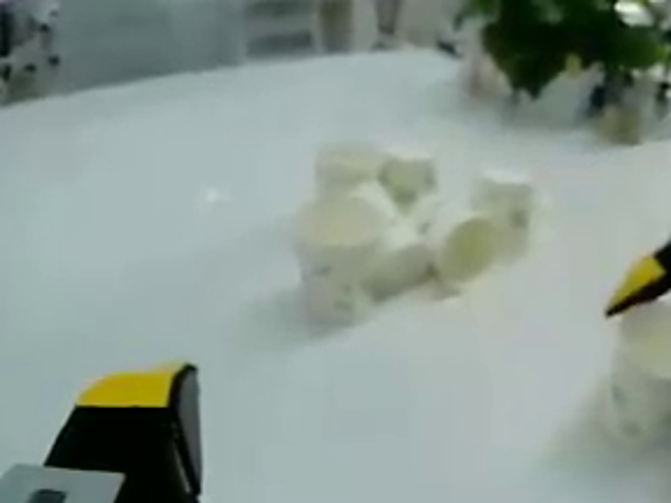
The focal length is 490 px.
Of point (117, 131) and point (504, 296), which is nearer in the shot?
point (504, 296)

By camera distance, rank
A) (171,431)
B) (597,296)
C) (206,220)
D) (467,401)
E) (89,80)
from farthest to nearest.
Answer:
(89,80), (206,220), (597,296), (467,401), (171,431)

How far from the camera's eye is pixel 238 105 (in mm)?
862

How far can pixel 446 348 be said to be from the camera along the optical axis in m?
0.373

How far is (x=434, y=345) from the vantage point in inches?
14.84

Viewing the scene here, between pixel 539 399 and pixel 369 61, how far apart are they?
1.027 m

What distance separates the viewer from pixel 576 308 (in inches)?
15.67

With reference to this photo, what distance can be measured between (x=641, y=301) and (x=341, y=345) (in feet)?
0.721

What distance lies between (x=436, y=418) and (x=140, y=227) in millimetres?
369

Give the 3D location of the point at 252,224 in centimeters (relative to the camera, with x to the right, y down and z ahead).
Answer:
(-8.9, -2.6, 52.9)

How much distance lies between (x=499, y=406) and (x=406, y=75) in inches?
35.29

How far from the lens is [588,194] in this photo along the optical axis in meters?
0.577

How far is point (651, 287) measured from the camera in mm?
268

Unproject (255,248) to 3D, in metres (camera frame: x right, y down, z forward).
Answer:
(-0.080, -0.002, 0.489)

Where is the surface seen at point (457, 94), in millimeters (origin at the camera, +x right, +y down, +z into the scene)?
(244, -317, 945)

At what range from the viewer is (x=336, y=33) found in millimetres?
2779

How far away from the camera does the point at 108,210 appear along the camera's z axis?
54.7 centimetres

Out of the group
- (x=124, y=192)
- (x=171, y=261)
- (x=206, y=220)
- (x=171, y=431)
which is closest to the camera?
(x=171, y=431)

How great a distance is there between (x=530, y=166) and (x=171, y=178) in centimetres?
48.8

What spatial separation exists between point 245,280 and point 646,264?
0.329 m

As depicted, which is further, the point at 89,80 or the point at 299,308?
the point at 89,80

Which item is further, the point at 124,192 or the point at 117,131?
the point at 117,131

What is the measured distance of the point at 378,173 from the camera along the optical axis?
1.518 ft
